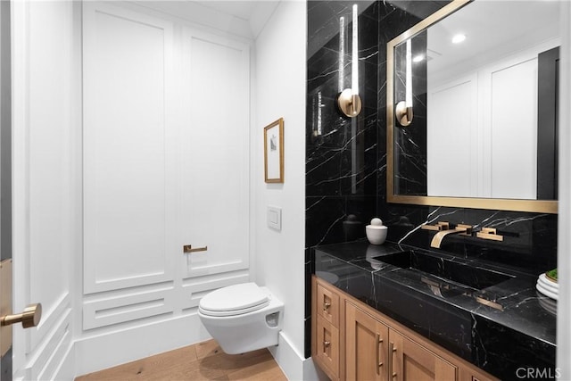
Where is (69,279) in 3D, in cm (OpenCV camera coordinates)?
(-138, 57, 162)

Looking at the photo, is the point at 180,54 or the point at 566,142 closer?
the point at 566,142

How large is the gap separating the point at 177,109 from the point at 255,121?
2.11 feet

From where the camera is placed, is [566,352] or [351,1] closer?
[566,352]

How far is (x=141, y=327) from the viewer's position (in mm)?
1890

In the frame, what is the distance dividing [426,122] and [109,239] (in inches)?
88.8

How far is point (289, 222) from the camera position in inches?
68.6

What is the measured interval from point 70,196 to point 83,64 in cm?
90

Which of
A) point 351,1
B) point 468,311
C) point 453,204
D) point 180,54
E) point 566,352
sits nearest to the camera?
point 566,352

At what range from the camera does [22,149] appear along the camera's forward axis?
105 centimetres

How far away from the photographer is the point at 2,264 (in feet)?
1.90

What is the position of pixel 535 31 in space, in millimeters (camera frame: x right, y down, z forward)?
(1101, -699, 1119)

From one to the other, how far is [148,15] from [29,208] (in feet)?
5.27

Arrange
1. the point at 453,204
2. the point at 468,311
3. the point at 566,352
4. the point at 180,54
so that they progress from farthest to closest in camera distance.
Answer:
the point at 180,54 → the point at 453,204 → the point at 468,311 → the point at 566,352

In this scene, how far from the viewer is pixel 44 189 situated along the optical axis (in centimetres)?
124

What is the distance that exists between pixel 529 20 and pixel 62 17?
241 centimetres

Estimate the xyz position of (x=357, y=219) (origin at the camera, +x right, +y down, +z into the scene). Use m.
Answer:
(0.50, 0.20, 1.75)

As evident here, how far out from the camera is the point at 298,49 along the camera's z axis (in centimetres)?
163

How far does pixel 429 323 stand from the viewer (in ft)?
2.96

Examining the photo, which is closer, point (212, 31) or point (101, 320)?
point (101, 320)

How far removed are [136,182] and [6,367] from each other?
56.0 inches

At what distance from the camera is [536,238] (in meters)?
1.10

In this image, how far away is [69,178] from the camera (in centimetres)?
161
